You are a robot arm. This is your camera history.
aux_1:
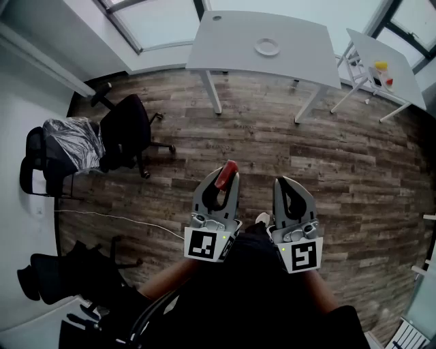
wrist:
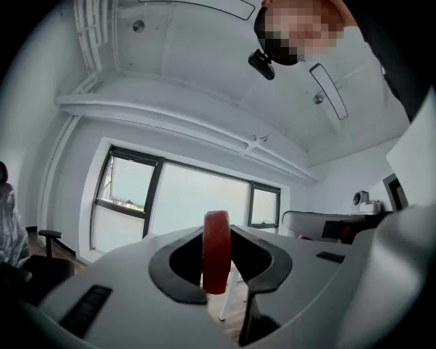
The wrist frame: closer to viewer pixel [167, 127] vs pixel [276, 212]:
Pixel [167, 127].
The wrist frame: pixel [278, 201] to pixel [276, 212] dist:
0.25 m.
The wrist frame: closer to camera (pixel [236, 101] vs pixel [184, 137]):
Pixel [184, 137].
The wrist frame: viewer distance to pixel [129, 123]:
1.01 m.
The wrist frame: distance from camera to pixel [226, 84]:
1.44 m.
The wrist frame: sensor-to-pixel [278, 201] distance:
2.12 m.
